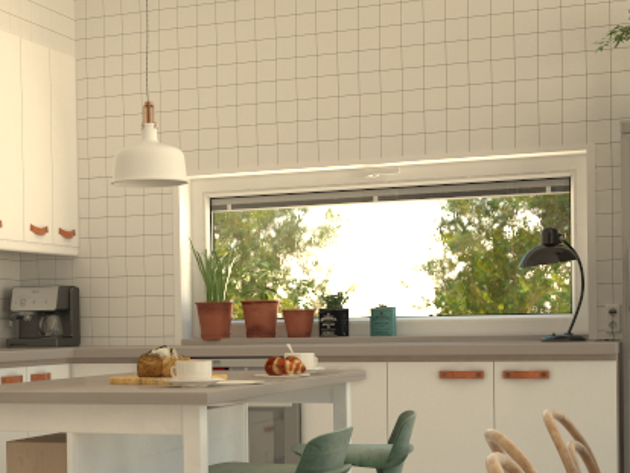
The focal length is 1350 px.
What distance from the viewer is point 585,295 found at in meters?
5.92

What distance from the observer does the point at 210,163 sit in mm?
6308

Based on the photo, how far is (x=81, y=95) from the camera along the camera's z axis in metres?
6.53

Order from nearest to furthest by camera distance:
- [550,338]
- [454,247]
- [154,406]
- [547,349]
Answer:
[154,406] → [547,349] → [550,338] → [454,247]

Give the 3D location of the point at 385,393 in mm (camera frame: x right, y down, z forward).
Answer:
(281, 627, 5430)

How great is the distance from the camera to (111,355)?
576cm

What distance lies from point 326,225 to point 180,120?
84 centimetres

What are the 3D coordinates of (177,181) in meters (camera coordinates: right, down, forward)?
(-0.41, -0.16, 4.03)

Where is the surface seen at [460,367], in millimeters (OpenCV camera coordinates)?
(563, 513, 5348)

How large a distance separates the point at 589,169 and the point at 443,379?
113cm

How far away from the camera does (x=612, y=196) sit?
5.77 m

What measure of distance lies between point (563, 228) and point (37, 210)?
2.33 meters

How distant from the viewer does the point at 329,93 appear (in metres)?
6.16

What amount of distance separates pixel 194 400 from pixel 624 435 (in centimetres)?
251

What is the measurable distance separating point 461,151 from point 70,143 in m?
1.85

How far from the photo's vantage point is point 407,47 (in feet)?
19.9

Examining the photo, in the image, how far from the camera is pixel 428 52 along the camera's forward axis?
6.03 metres

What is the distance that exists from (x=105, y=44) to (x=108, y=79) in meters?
0.17

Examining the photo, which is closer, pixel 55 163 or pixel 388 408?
pixel 388 408

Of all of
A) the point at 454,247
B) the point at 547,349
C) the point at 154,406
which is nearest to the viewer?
the point at 154,406

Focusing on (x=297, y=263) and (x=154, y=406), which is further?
(x=297, y=263)

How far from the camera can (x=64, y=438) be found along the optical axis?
3580 mm

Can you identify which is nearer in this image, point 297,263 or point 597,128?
point 597,128
